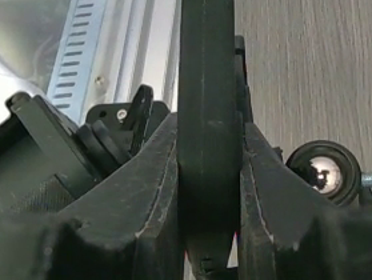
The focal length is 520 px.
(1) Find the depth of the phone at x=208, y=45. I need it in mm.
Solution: 114 millimeters
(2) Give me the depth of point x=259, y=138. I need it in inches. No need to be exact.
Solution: 5 inches
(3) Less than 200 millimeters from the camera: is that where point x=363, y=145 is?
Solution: no
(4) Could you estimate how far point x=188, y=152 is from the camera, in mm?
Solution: 107 millimeters
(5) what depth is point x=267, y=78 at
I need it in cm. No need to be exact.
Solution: 41 centimeters
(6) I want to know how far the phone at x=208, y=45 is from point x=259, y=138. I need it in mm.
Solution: 27 millimeters
